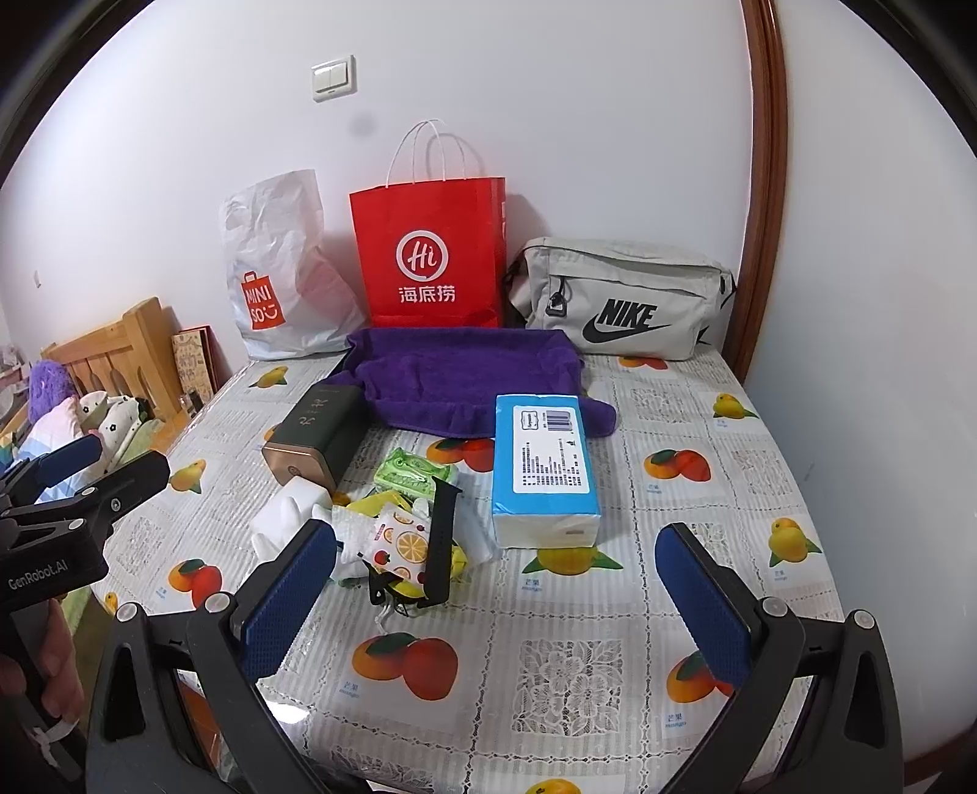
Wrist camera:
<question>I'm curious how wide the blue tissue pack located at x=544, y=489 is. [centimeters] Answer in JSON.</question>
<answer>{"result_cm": 8.6}</answer>
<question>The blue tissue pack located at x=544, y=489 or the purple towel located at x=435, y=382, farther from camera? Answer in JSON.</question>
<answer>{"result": "purple towel"}</answer>
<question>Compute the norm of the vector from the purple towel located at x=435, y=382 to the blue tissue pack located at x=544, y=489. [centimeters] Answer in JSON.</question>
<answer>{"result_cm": 28.2}</answer>
